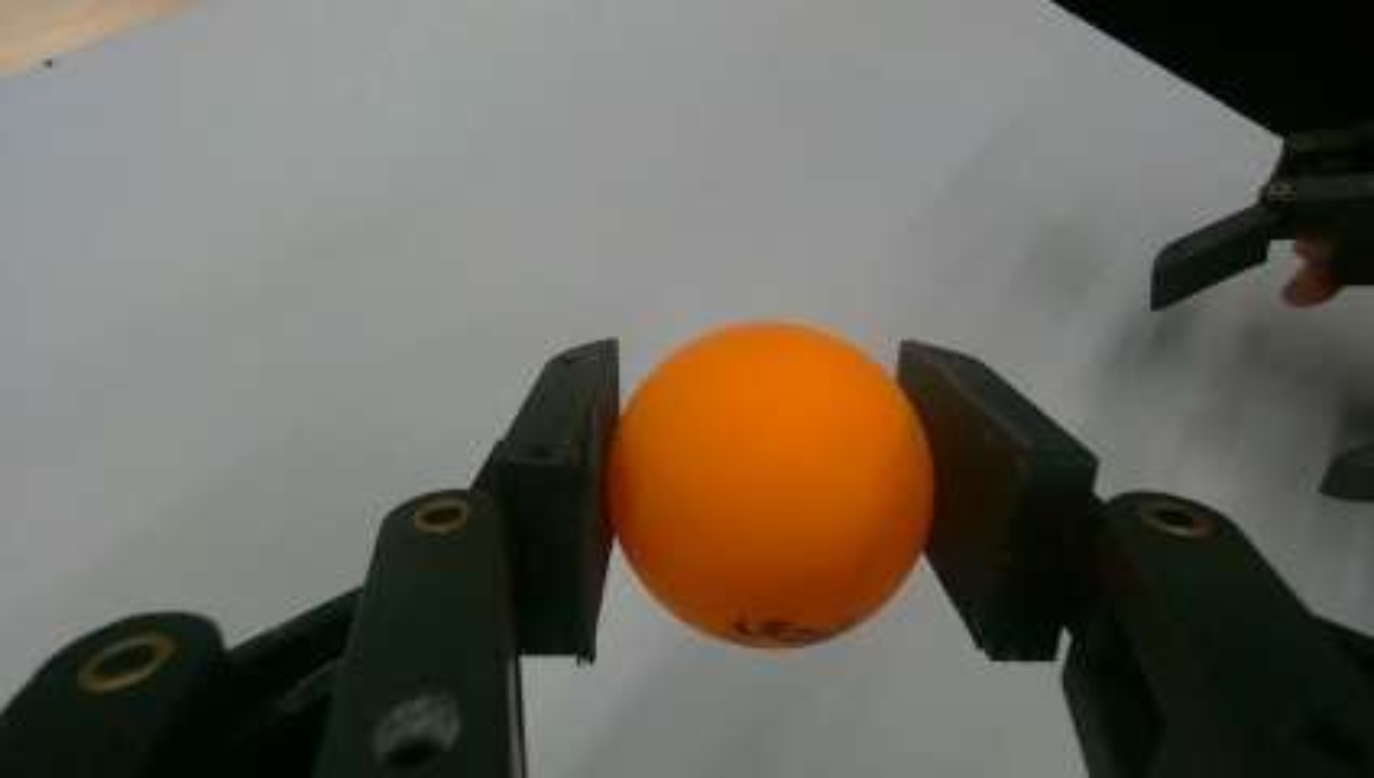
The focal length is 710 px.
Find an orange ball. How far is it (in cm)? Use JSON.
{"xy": [769, 478], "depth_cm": 7.9}
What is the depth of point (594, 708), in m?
0.179
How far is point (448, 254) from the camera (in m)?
0.234
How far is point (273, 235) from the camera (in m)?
0.224
